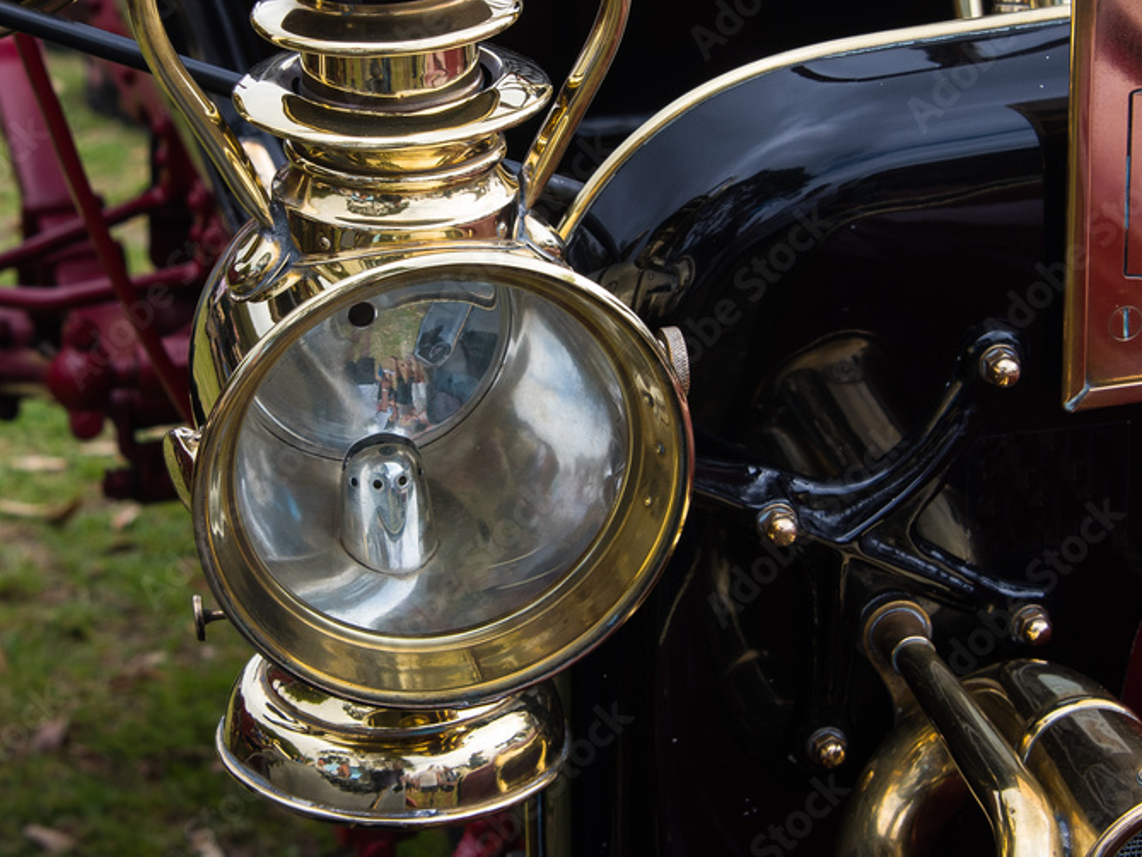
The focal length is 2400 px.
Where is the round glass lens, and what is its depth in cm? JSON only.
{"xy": [432, 456], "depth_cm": 97.4}
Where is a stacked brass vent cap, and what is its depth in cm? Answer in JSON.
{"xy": [390, 79], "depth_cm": 91.3}
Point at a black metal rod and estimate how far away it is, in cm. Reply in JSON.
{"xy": [9, 14], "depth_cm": 98.3}
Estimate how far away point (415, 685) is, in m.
0.949
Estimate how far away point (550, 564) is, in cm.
96.4
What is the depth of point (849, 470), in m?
1.027
